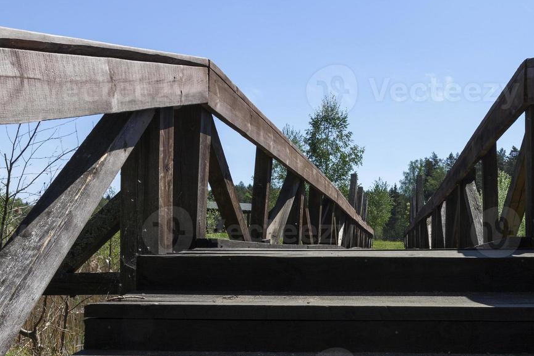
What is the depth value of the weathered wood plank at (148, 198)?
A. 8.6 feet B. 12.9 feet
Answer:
A. 8.6 feet
